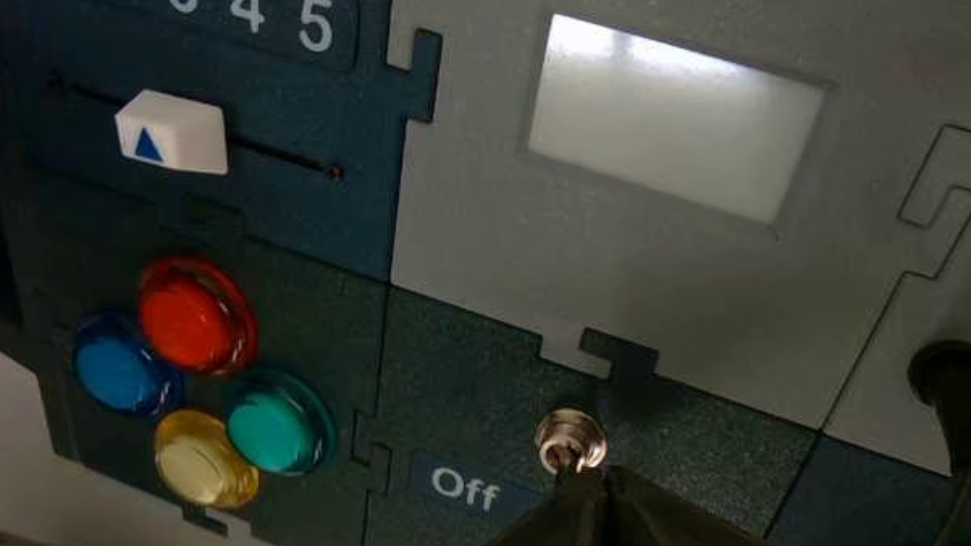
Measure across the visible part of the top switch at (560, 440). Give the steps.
Actual span ≈ 1.6 cm
Endpoints: (535, 442), (606, 437)
Span in the image = √((606 − 535)² + (442 − 437)²) = 71 px
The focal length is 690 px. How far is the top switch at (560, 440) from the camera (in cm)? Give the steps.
Depth = focal length × actual span / span in the image = 690 × 1.6 / 71 = 15.5 cm
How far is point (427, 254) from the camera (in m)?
0.150
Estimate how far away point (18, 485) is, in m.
0.388
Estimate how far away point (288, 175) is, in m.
0.149
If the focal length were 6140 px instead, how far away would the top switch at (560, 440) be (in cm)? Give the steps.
Depth = focal length × actual span / span in the image = 6140 × 1.6 / 71 = 138.4 cm
